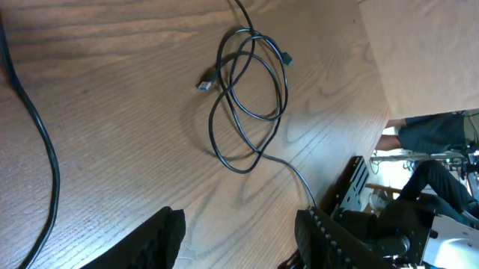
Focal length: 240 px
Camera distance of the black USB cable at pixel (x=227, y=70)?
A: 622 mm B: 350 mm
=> B
